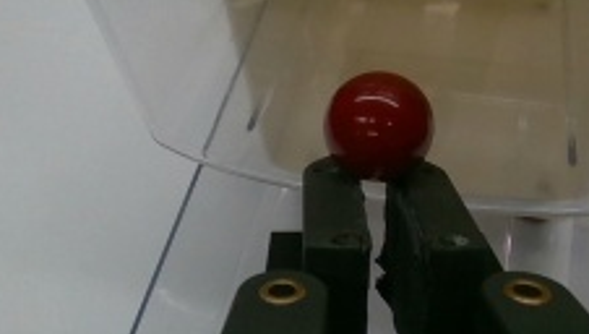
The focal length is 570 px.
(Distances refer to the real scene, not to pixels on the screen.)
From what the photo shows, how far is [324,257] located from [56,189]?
0.784 ft

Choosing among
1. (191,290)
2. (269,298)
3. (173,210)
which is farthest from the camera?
(173,210)

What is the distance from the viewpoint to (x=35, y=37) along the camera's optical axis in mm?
374

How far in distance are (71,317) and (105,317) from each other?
0.015m

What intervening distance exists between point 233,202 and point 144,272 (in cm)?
4.9

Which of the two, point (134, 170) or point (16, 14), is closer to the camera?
point (134, 170)

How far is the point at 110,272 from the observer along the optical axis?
0.813 feet

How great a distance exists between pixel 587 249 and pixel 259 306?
0.191 metres

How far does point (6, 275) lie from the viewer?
0.839 feet

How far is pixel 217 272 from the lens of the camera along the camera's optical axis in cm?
23.9

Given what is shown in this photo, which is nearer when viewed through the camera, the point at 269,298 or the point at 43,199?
the point at 269,298

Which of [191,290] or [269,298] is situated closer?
[269,298]

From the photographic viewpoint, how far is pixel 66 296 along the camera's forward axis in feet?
0.800

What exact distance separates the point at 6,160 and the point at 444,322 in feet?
0.931

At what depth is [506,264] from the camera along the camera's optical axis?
21.9 centimetres

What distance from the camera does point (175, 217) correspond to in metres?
0.261

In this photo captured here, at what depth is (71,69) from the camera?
1.137ft

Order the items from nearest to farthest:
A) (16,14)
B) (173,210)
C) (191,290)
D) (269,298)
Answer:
(269,298)
(191,290)
(173,210)
(16,14)

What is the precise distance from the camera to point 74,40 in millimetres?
365

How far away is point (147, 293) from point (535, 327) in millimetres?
197

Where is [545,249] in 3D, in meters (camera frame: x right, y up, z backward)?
(0.100, -0.033, -0.220)

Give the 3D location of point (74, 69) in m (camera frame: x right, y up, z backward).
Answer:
(-0.131, 0.059, -0.346)

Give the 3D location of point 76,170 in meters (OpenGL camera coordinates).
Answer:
(-0.109, -0.002, -0.290)
